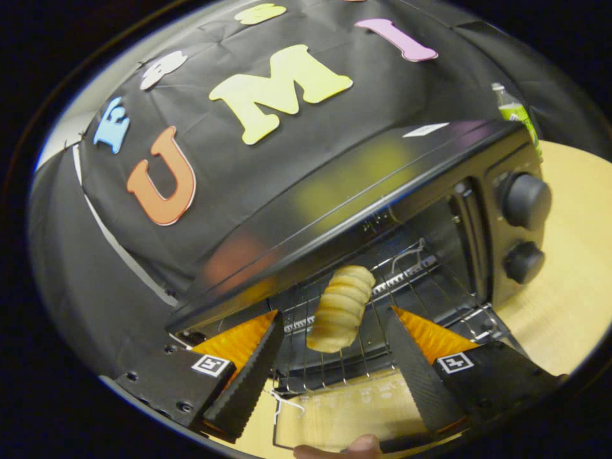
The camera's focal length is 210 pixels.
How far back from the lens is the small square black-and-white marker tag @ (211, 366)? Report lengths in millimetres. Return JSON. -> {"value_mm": 62}
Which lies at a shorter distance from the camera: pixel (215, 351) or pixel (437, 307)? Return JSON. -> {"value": "pixel (215, 351)"}
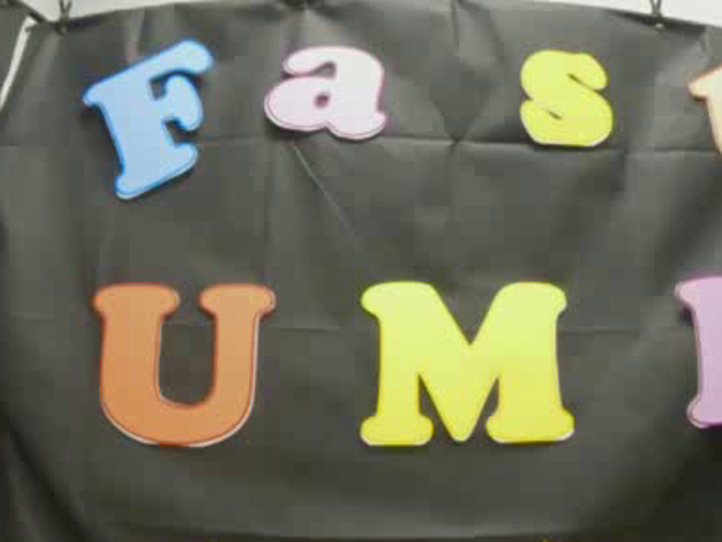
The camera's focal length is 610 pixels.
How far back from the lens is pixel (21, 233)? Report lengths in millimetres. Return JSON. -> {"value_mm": 963}
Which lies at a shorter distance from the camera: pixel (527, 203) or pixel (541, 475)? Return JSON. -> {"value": "pixel (541, 475)"}
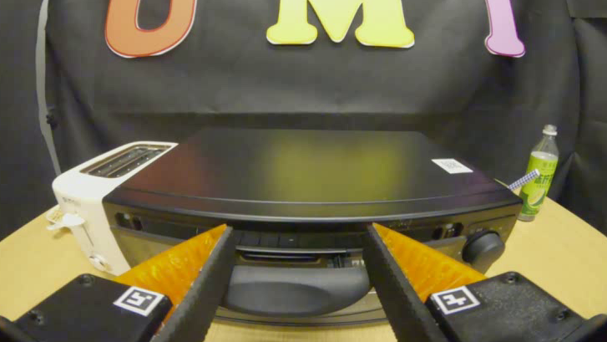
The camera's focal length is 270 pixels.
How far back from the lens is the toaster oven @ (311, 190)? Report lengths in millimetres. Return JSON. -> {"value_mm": 197}
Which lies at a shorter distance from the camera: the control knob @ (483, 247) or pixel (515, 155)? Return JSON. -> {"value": "control knob @ (483, 247)"}
